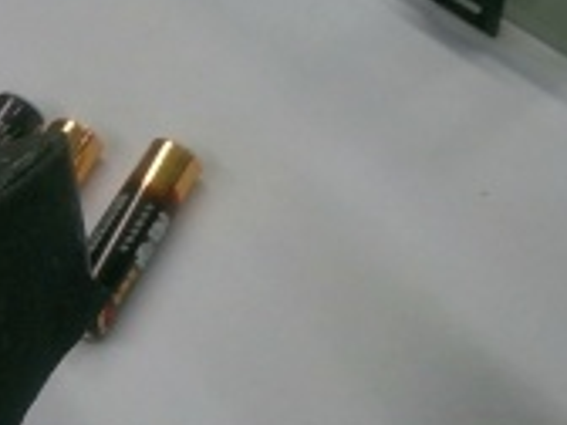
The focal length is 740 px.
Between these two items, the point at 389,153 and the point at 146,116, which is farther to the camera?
the point at 146,116

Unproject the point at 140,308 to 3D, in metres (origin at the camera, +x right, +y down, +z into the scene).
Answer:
(-0.032, 0.022, 0.176)

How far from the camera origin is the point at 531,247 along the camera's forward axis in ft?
0.540

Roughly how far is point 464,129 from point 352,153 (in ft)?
0.097

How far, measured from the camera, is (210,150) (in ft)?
0.647

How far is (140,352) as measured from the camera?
6.68 inches

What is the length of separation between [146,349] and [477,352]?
0.073 metres

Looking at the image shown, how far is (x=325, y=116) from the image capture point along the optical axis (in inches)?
7.75

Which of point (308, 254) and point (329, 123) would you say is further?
point (329, 123)

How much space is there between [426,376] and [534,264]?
0.118 feet

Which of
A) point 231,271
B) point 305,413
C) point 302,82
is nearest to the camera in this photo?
point 305,413

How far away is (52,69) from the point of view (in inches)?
8.81

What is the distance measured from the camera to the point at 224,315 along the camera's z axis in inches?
6.73

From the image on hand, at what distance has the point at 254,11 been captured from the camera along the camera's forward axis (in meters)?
0.224

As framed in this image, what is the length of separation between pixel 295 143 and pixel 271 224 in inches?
0.99

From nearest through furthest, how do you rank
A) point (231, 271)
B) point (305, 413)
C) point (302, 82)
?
point (305, 413), point (231, 271), point (302, 82)

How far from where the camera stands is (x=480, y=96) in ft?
0.628

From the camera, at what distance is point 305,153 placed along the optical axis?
191 millimetres

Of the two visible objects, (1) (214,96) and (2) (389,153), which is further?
(1) (214,96)

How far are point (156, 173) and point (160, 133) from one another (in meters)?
0.026

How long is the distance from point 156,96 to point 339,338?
0.091 meters

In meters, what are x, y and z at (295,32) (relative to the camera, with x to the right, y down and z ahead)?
(0.004, -0.054, 0.216)

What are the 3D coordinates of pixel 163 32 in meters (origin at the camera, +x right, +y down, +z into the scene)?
(-0.035, -0.055, 0.225)
